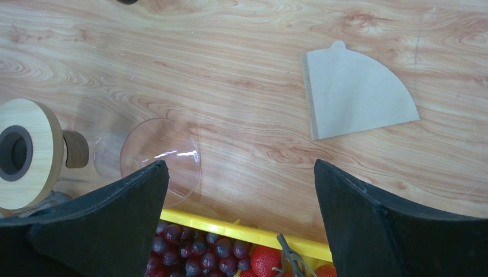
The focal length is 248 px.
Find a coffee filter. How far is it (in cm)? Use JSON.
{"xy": [357, 95], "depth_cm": 29.2}
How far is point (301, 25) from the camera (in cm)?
33.1
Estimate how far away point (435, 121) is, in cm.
27.7
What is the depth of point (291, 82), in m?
0.328
